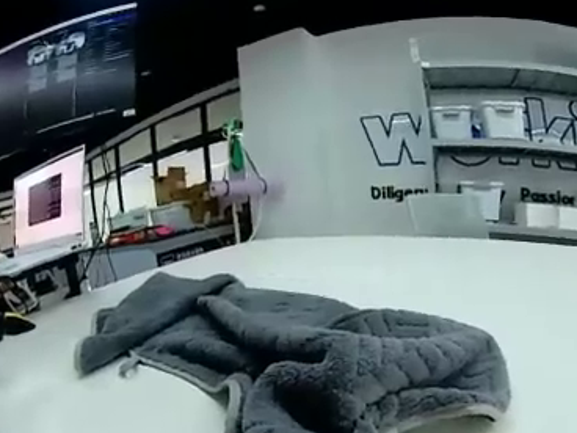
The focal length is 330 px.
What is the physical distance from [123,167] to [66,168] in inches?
196.43

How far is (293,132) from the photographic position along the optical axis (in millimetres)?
2929

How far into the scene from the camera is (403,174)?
8.781ft

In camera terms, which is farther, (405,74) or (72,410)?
(405,74)

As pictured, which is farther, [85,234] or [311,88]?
[311,88]

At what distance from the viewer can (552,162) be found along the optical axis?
204.7 cm

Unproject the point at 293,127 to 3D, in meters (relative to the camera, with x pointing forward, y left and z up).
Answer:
(2.926, -0.044, 0.808)

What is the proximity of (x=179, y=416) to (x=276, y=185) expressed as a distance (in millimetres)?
2832

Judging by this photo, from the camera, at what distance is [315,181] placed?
289.7cm

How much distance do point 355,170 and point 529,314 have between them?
2.586 metres

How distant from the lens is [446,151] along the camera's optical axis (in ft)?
8.059

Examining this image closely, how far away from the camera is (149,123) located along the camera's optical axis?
4725mm

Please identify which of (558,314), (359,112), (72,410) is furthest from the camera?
(359,112)

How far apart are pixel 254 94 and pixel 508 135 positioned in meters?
2.205

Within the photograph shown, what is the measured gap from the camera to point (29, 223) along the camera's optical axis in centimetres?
73.2

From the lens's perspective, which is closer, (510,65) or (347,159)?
(510,65)

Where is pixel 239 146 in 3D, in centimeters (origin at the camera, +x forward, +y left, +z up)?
(277.5, 41.5, 60.7)

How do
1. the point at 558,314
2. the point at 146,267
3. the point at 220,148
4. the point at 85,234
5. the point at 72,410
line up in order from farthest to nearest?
the point at 220,148 → the point at 146,267 → the point at 85,234 → the point at 558,314 → the point at 72,410

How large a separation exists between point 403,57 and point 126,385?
9.996 feet

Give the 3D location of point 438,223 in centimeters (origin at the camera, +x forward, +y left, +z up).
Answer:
(146.1, -70.2, -0.7)

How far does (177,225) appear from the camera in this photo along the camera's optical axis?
2906 mm

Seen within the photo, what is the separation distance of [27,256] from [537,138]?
308.3cm

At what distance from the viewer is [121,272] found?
8.095 ft
